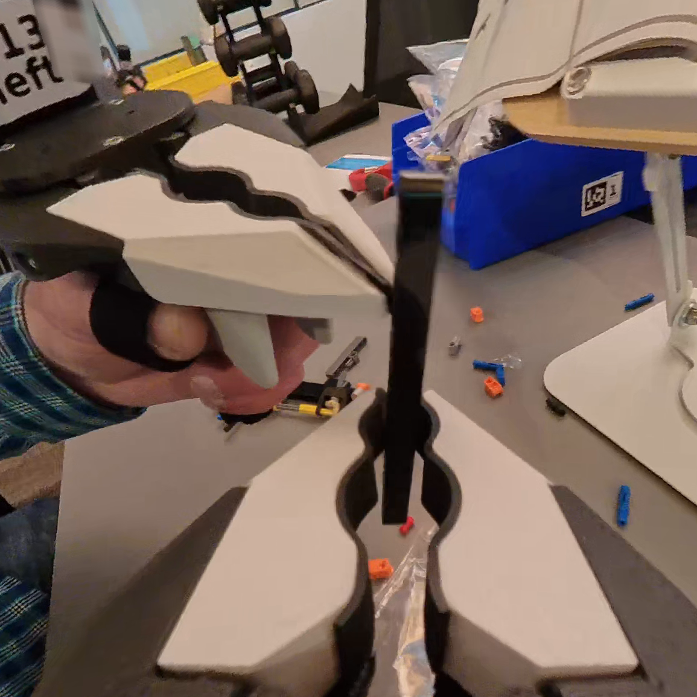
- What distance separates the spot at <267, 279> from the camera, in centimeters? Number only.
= 11.5
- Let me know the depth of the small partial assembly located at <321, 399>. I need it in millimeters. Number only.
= 378
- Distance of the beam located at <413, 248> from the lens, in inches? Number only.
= 4.1
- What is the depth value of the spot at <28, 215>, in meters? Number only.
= 0.153
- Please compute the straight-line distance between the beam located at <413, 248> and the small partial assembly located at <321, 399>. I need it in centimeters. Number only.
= 28.3
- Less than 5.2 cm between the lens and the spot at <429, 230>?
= no
